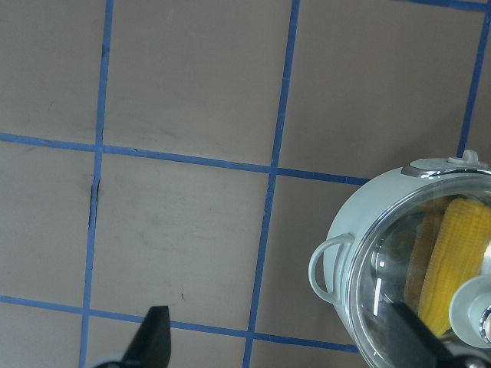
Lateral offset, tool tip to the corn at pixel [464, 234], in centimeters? 22.4 cm right
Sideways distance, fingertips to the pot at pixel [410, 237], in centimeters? 19.1 cm right
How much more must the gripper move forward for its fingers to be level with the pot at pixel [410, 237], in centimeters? around 28.1 cm
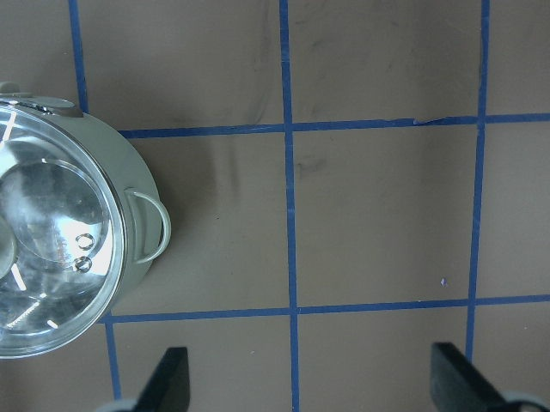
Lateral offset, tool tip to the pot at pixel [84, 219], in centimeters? 22.5 cm left
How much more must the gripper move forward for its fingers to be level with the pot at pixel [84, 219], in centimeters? around 28.2 cm
